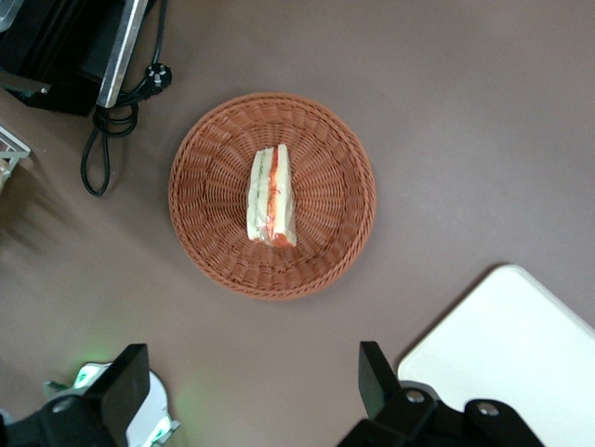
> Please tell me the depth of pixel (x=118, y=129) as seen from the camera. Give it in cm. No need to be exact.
56
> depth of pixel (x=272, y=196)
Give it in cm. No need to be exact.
46
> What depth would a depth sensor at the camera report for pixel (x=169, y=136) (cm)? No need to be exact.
56
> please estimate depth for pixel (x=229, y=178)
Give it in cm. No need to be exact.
55
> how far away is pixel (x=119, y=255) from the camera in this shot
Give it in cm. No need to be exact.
60
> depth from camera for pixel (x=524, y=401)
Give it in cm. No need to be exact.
59
